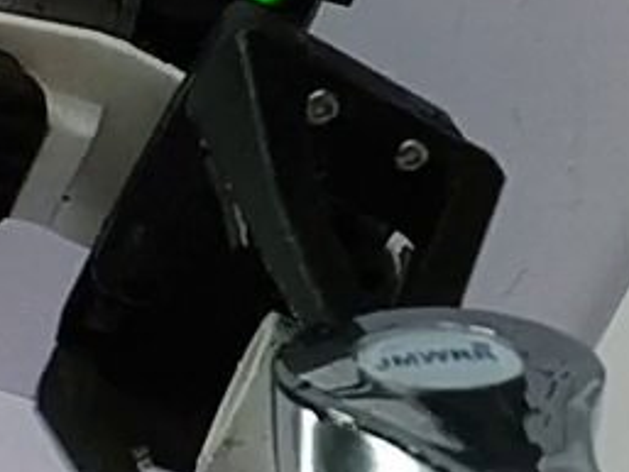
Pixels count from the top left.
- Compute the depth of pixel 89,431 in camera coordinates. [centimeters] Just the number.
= 17.2
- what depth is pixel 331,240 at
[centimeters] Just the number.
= 13.4
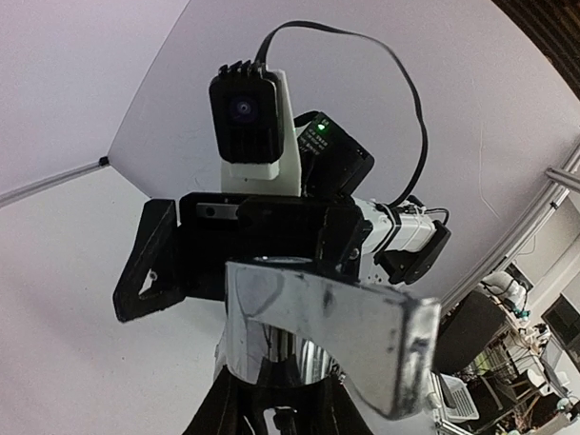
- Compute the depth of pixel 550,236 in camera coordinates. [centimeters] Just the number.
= 395.5
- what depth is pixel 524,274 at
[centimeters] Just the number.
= 419.6
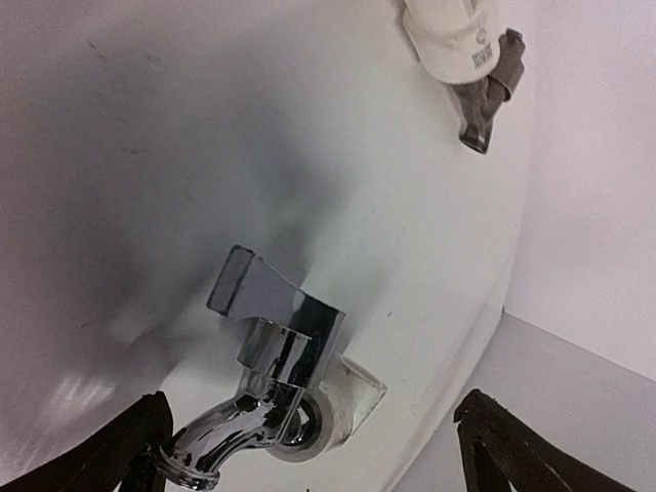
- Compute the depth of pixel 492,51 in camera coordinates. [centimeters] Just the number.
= 12.1
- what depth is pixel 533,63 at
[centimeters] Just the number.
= 33.2
